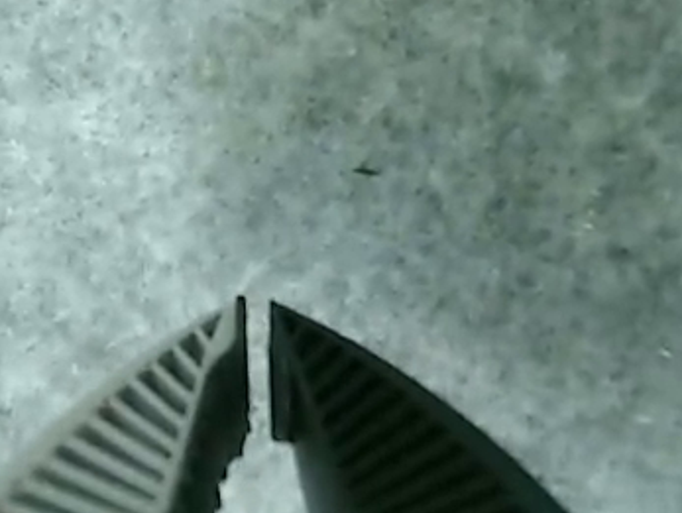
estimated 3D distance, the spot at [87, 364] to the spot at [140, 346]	1 cm
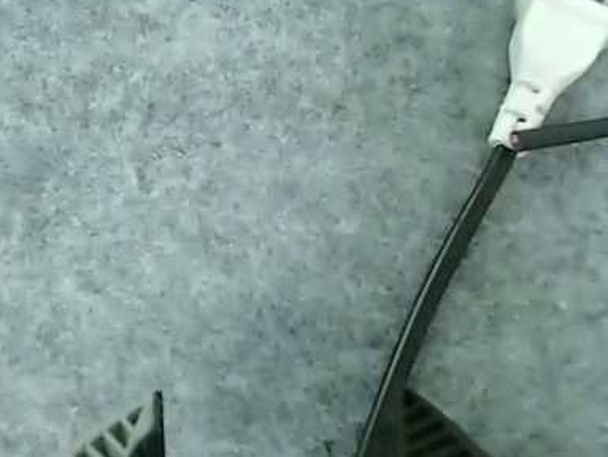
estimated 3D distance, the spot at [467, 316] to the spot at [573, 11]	7 cm
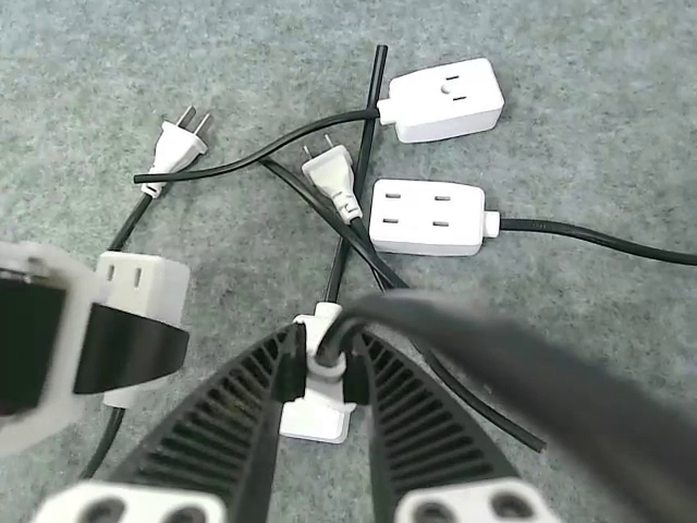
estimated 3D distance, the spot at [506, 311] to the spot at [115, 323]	16 cm
